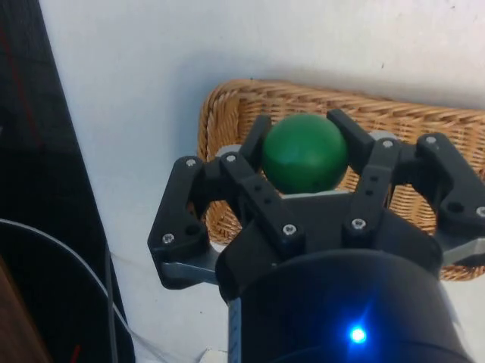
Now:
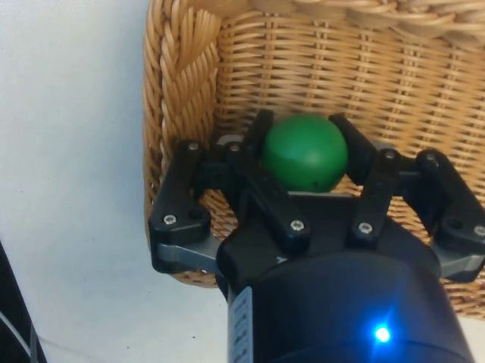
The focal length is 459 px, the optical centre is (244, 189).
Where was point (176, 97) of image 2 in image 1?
[214, 143]
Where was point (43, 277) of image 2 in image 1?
[124, 238]
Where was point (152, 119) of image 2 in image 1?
[201, 155]
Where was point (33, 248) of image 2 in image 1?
[119, 219]
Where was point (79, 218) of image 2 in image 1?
[151, 201]
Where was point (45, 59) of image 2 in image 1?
[138, 110]
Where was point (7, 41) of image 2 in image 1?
[117, 100]
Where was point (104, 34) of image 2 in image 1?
[173, 98]
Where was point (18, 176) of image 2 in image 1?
[115, 175]
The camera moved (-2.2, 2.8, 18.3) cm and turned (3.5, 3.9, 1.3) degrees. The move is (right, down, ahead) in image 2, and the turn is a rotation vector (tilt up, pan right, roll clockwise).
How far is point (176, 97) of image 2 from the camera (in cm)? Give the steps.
Match in image 1: (214, 143)
Lens distortion: small
Without the rotation = (214, 143) rotated by (-3.5, -3.9, -1.3) degrees = (182, 172)
Shift in y = 172 - 97 = 75 px
Pixels from centre = 172 - 189 = -17 px
Depth = (focal length * move down - pixels from centre * move ahead) / shift = (459 * 2.8 - (-17) * 18.3) / 75 = (1285.2 - (-311.1)) / 75 = 1596.3 / 75 = 21.3 cm
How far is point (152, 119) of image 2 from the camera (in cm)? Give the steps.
Match in image 1: (201, 155)
Lens distortion: small
Without the rotation = (201, 155) rotated by (-3.5, -3.9, -1.3) degrees = (169, 184)
Shift in y = 184 - 119 = 65 px
Pixels from centre = 184 - 189 = -5 px
Depth = (focal length * move down - pixels from centre * move ahead) / shift = (459 * 2.8 - (-5) * 18.3) / 65 = (1285.2 - (-91.5)) / 65 = 1376.7 / 65 = 21.2 cm
